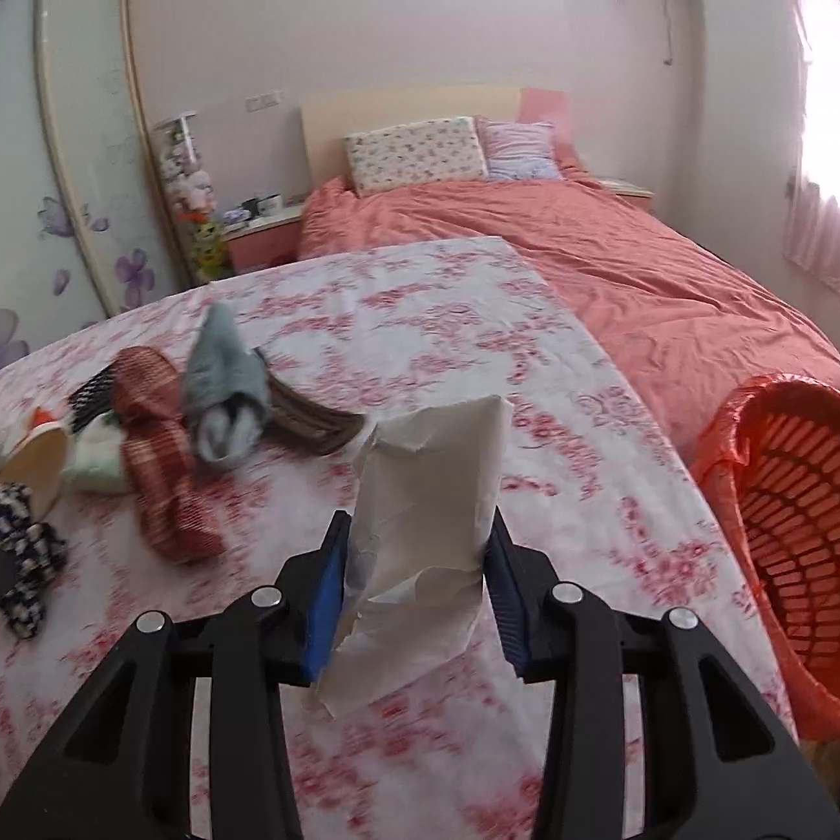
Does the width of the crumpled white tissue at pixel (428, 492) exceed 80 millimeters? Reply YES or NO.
NO.
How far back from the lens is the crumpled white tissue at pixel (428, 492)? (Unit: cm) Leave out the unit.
10.1
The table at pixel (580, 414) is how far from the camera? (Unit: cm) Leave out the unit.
19.9
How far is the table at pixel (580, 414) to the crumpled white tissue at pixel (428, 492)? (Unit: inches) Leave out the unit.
5.1
